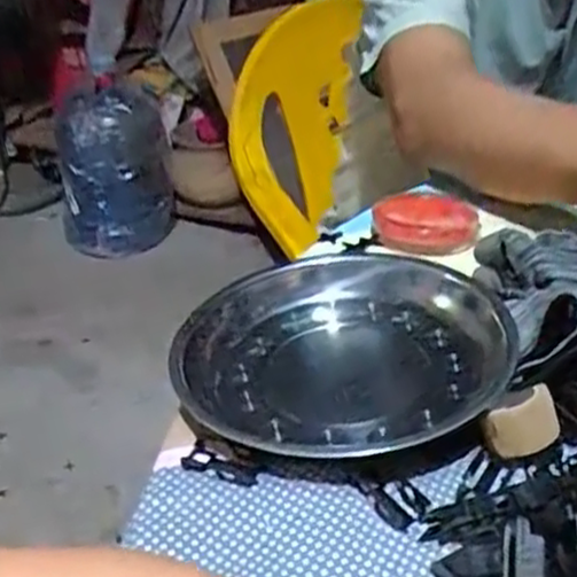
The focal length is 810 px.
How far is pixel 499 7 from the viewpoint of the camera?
2.955 feet

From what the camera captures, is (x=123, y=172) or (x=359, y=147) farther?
(x=123, y=172)

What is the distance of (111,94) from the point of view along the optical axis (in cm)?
227.8

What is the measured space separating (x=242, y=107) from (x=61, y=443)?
91.5 cm

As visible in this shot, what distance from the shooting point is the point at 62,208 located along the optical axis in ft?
8.72

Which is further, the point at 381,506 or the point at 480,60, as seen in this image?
the point at 480,60

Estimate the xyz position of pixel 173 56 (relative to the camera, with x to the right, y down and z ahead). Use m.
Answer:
(-0.372, -0.755, 2.761)

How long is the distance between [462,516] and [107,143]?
217.7 cm

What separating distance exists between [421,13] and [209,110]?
77.39 inches

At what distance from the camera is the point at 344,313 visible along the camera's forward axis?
51.8 cm

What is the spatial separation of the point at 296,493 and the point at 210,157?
90.64 inches

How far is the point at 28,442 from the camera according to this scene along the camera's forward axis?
180.6cm

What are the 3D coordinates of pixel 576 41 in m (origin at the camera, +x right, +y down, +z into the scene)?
(0.339, -0.289, 0.956)

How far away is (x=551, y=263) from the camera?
18.28 inches

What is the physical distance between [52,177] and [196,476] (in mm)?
2457

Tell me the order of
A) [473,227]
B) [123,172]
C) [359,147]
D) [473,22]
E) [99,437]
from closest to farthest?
[473,227]
[473,22]
[359,147]
[99,437]
[123,172]

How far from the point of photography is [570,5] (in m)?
0.92

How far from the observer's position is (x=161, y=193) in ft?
8.50

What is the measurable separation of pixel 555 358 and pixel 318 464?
0.429 ft

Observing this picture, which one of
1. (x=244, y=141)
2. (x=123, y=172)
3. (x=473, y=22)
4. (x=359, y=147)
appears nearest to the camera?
(x=473, y=22)

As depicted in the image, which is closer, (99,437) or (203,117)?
(99,437)

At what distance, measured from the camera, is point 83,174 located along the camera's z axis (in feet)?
8.40

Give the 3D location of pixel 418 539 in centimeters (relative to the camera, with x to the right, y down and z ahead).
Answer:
(5.9, 11.5, 35.8)
